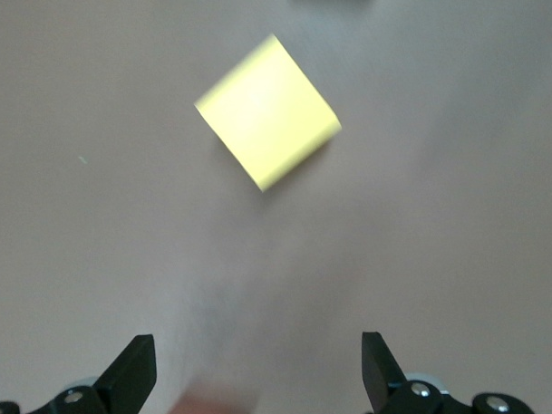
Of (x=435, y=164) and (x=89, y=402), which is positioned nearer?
(x=89, y=402)

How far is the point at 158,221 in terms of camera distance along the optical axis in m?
0.285

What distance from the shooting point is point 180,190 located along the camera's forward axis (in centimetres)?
28.0

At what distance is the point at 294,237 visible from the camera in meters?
0.278

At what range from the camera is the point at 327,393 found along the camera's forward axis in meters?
0.296

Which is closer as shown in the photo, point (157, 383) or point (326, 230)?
point (326, 230)

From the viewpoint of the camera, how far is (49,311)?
0.305 meters

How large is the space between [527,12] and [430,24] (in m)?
0.066

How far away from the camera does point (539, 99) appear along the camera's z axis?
0.815 ft

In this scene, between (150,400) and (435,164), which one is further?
(150,400)

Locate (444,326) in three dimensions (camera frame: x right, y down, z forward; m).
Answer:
(0.137, 0.097, 0.280)

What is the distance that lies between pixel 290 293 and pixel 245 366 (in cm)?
7.8

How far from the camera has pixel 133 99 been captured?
0.272 m

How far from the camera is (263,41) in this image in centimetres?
25.9

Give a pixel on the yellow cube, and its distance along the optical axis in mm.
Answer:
(266, 110), 216 mm

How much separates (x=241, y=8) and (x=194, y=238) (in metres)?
0.178

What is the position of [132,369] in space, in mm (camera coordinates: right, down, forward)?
(-51, 58, 125)
